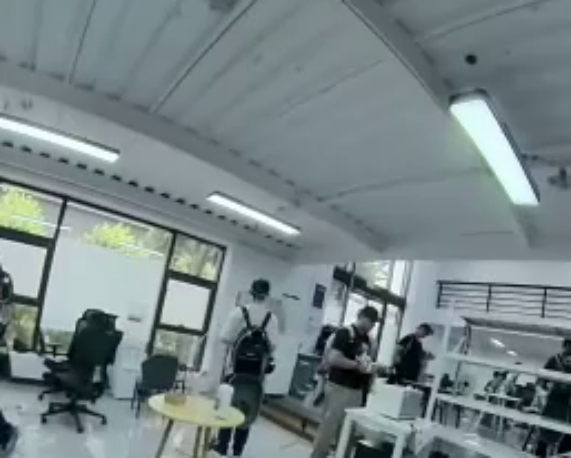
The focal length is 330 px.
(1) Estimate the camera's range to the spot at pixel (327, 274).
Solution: 260.1 in
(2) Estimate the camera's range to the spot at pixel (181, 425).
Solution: 136.5 in
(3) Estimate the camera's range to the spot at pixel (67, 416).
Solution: 110.0 in
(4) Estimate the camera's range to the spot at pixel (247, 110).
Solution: 117.1 in
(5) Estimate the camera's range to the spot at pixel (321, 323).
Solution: 257.0 in
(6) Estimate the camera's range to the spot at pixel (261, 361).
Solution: 124.8 in
